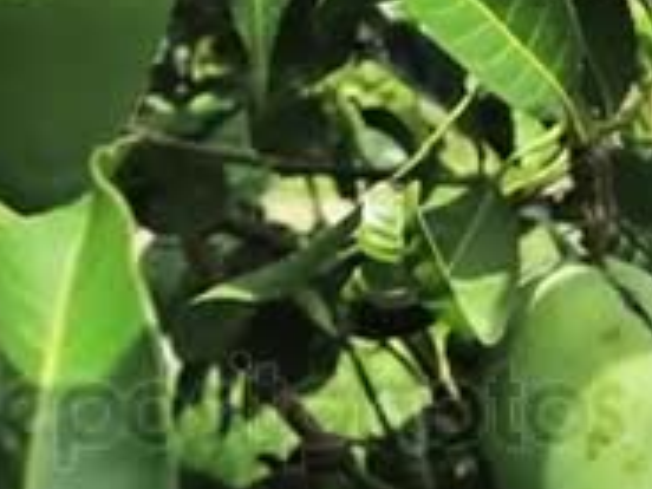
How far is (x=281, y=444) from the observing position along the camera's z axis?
1263mm

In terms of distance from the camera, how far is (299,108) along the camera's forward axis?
3.15 ft

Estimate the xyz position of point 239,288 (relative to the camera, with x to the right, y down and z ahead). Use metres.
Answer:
(-0.03, 0.01, 0.81)

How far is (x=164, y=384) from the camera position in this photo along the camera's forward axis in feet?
1.43

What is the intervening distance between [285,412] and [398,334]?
7 cm

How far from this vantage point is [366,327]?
913 millimetres

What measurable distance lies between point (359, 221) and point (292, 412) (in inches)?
7.2

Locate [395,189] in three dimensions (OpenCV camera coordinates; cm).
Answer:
(2, -2, 78)

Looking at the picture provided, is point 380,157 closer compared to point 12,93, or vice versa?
point 12,93

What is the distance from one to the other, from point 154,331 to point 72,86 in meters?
0.13

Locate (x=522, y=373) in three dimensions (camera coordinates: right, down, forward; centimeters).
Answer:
(6, 4, 72)

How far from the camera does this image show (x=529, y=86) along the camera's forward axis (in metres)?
0.65

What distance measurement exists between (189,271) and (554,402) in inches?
13.5

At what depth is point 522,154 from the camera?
76 cm

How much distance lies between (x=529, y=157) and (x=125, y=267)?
334 mm

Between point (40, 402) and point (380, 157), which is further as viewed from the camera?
point (380, 157)

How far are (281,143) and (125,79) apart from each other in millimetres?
393

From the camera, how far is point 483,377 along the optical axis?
77 centimetres

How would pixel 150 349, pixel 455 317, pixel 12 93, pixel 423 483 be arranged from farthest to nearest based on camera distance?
pixel 423 483, pixel 455 317, pixel 12 93, pixel 150 349

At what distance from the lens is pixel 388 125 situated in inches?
39.4

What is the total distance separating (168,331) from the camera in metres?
0.90

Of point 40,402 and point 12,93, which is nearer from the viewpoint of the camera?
point 40,402

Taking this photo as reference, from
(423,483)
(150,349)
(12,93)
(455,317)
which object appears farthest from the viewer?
(423,483)
